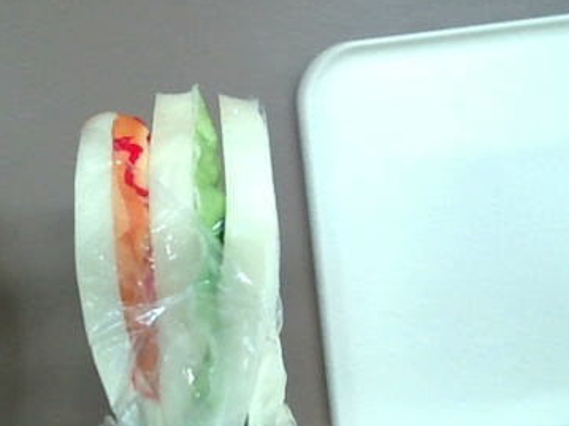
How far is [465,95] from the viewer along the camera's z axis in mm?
362

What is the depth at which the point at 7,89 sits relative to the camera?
0.356 meters

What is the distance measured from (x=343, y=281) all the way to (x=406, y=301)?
0.132 feet

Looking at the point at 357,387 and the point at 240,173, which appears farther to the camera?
the point at 357,387

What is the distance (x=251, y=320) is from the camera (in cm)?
12.9

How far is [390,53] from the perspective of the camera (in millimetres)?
359

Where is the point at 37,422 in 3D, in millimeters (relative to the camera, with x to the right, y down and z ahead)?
(-157, 133, 377)

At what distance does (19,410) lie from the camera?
1.231 ft

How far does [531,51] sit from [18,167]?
0.307m

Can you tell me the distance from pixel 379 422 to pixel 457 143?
0.175 m

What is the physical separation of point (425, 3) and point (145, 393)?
0.988ft

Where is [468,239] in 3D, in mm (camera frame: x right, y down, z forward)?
(108, 16, 371)

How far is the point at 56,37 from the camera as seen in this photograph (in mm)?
353

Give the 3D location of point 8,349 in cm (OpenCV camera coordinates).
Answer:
(-17.3, 8.5, 37.1)

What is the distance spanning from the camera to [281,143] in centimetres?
36.4

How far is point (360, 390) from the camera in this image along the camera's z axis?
0.377 meters

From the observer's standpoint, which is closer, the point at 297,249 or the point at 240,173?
the point at 240,173

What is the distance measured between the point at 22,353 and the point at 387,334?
22.6 centimetres

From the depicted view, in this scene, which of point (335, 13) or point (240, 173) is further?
point (335, 13)

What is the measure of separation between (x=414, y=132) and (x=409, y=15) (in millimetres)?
67

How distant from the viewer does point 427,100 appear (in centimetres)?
36.2
